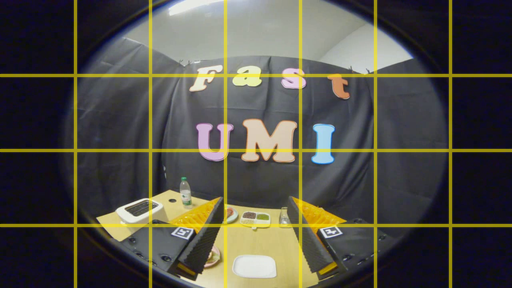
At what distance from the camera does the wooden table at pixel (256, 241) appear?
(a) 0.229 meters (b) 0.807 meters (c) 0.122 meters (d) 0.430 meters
d
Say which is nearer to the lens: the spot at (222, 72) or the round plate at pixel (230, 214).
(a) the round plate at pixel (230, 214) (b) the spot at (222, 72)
a
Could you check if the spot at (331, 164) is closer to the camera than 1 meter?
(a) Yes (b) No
a
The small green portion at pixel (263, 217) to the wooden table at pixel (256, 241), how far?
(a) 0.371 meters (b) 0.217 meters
b
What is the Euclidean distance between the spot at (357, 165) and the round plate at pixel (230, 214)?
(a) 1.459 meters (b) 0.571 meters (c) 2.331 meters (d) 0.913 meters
d
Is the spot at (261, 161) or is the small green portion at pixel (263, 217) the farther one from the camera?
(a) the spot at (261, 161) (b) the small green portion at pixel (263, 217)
a
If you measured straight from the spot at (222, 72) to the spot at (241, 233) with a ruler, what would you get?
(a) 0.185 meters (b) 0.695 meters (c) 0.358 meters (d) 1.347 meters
d
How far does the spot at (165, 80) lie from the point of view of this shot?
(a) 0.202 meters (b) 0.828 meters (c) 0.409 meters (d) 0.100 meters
b
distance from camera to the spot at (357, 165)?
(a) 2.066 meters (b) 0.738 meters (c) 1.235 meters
b
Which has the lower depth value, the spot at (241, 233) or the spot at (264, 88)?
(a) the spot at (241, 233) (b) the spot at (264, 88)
a
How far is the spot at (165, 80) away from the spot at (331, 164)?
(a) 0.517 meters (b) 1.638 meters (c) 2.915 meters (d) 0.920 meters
b
